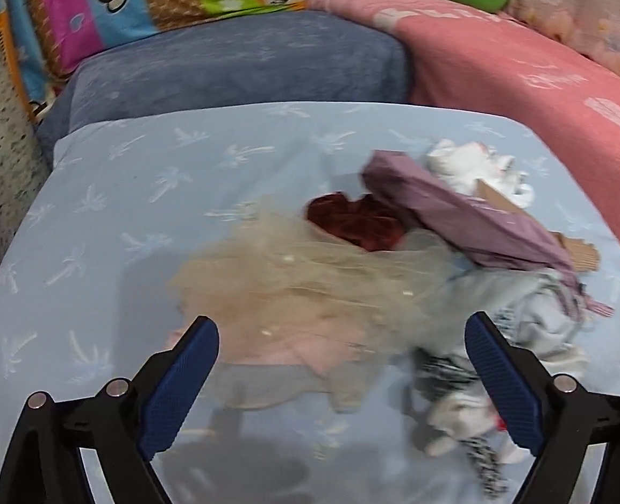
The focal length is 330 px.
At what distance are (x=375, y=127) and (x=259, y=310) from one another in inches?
10.37

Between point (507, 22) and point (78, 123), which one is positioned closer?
point (78, 123)

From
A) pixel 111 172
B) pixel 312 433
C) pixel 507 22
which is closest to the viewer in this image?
pixel 312 433

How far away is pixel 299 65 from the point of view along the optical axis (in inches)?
21.53

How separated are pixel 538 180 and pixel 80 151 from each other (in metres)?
0.572

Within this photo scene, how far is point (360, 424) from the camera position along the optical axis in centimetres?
17.0

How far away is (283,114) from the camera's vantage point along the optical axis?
1.214ft

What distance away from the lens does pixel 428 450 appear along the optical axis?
156 mm

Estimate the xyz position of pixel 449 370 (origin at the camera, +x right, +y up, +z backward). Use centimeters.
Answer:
(7.8, -7.0, -16.9)

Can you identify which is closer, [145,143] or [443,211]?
[443,211]

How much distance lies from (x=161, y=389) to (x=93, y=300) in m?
0.194

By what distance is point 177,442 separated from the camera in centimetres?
16.1

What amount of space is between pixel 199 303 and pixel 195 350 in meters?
0.092

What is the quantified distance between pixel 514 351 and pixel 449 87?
630mm

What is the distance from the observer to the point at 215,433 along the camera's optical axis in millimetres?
166

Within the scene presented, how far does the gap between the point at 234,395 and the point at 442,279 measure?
5.79 inches

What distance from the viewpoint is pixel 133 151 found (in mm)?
336

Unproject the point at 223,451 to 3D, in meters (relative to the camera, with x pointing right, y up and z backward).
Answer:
(-0.052, -0.114, -0.160)

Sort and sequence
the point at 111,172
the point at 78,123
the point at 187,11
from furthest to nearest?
the point at 187,11, the point at 78,123, the point at 111,172

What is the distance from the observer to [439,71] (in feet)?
1.835

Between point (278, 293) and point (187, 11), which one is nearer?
point (278, 293)

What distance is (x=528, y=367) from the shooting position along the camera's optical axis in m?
0.072

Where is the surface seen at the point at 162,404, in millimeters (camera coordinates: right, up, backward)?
(-39, -40, -74)
